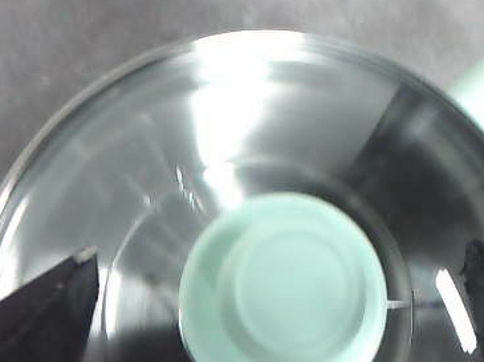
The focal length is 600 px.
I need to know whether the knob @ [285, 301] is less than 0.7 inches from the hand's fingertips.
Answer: Yes.
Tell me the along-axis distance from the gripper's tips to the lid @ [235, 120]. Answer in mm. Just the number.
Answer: 77
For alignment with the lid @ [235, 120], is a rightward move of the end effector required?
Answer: No.
